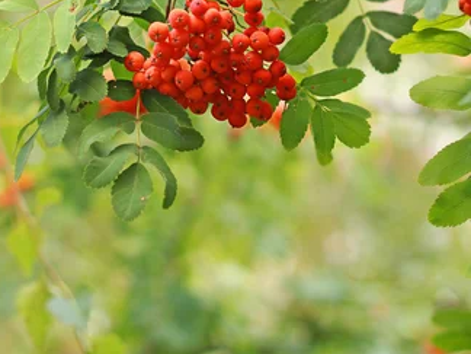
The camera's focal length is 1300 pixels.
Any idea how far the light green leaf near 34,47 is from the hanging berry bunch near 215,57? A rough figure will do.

11 centimeters

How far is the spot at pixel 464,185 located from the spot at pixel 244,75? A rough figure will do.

14 centimeters

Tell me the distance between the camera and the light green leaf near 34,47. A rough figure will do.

71 centimeters

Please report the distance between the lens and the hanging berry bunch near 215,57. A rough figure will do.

65 centimeters

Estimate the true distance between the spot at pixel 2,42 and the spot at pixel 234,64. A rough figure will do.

14 centimeters

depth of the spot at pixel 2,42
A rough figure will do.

73 centimeters

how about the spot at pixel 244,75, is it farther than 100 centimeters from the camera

No

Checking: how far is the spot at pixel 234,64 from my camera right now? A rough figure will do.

66 centimeters

